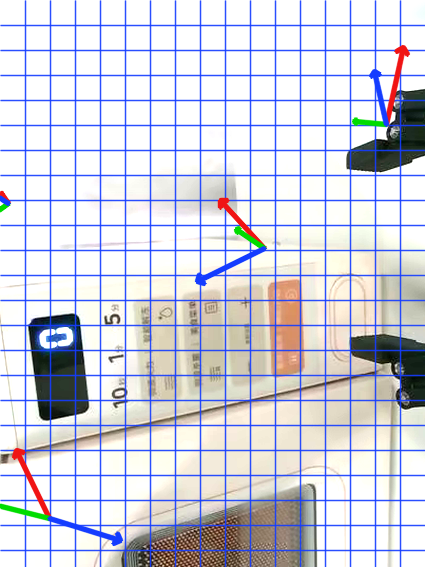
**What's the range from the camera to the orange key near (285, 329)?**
252 mm

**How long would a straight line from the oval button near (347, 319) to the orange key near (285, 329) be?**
47 mm

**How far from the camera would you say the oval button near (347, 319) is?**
268 mm

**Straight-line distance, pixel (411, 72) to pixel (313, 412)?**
223 mm

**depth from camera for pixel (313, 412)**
267 mm

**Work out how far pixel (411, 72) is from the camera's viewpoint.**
250 mm

